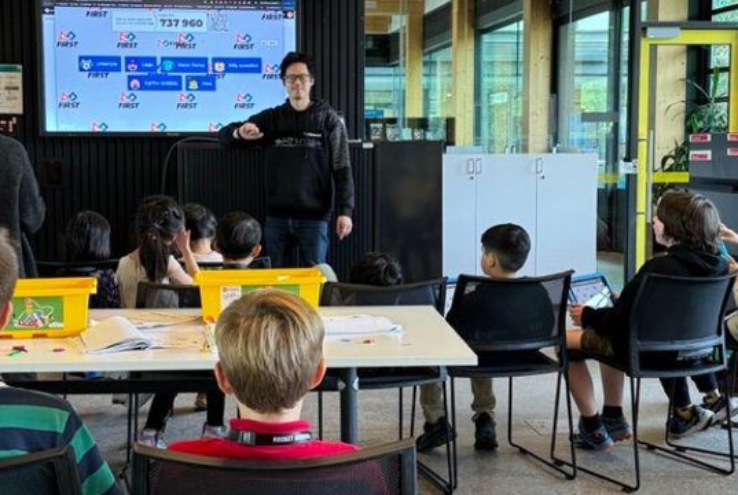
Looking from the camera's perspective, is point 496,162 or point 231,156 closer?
point 231,156

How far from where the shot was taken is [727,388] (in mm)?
4167

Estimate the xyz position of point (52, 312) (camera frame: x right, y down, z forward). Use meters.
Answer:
(-0.93, 0.19, 2.87)

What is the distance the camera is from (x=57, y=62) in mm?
6007

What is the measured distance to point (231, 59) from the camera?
20.3ft

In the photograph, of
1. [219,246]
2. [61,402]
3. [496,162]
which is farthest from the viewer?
[496,162]

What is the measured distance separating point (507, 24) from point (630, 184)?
69.3 inches

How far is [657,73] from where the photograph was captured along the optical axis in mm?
8309

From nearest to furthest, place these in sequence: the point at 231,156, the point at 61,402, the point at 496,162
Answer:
the point at 61,402, the point at 231,156, the point at 496,162

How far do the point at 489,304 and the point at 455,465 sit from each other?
67 centimetres

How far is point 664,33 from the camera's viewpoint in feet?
26.6

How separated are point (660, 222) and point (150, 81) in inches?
134

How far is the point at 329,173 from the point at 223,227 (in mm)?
1363

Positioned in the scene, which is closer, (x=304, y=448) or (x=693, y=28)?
(x=304, y=448)

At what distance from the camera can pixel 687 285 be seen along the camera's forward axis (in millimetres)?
3699

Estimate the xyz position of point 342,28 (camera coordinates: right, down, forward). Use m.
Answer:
(-0.17, -1.46, 6.49)

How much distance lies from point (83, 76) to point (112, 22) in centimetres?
38

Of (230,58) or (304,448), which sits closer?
(304,448)

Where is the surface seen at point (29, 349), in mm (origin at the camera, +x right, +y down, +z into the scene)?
(-934, 282, 2668)

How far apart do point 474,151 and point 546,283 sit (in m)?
4.21

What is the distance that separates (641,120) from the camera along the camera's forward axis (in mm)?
8178

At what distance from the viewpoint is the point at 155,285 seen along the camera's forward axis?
11.5ft

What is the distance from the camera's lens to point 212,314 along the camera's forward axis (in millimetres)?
3063
